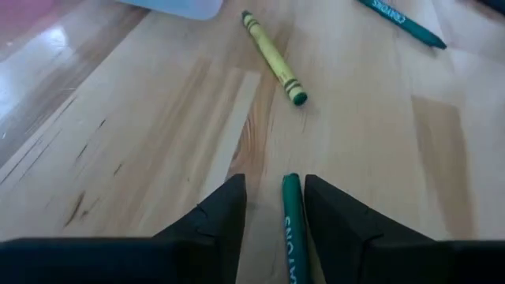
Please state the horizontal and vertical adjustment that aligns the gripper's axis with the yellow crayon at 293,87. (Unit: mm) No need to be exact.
right: 12 millimeters, up: 36 millimeters
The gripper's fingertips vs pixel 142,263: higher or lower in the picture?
higher
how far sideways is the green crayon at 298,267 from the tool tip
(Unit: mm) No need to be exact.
right: 6 millimeters
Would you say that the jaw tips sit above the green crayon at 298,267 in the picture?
yes
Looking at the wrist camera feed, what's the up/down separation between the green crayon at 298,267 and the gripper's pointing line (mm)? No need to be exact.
down: 20 millimeters
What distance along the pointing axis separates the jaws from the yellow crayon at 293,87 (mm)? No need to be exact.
roughly 51 millimeters
